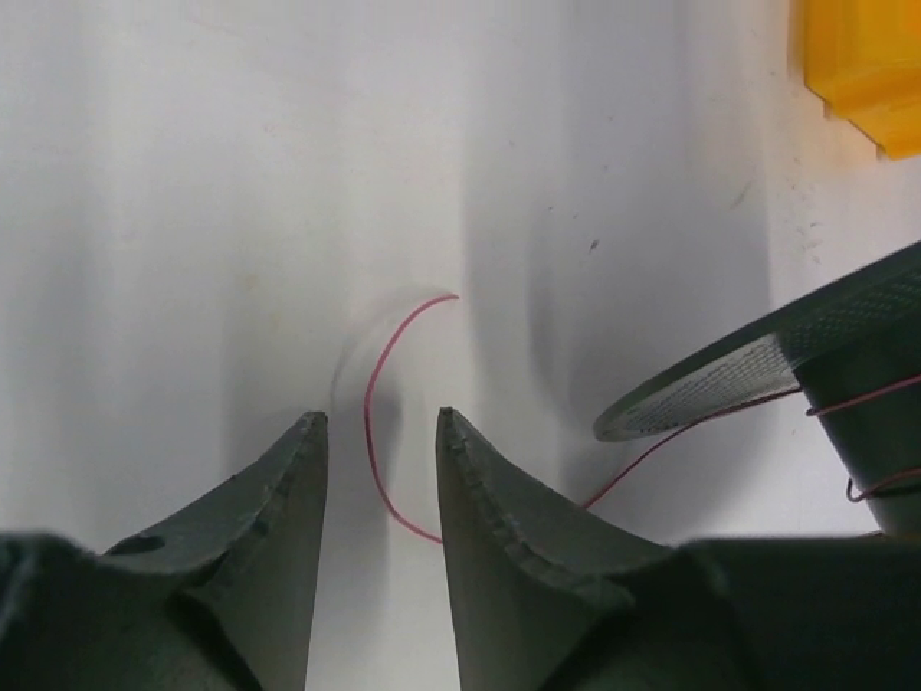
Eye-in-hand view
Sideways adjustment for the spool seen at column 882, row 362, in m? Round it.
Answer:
Right 0.12 m.
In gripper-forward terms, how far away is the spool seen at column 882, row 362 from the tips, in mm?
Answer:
13 mm.
